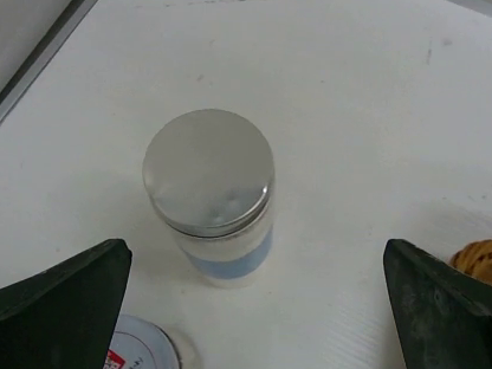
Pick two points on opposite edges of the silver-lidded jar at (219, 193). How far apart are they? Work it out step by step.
Physical size ≈ 5.4 cm
Edge pixels: (170, 228), (272, 156)
Size in pixels = sqrt((272 - 170)^2 + (228 - 156)^2) = 125 px
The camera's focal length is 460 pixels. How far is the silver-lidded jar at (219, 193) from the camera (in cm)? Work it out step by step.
Distance = focal length * physical size / size in pixels = 460 * 5.4 / 125 = 19.9 cm
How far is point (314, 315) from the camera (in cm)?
32.6
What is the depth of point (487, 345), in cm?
7.8
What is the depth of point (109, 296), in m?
0.14
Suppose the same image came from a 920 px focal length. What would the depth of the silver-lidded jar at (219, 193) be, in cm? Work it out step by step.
Distance = focal length * physical size / size in pixels = 920 * 5.4 / 125 = 39.7 cm
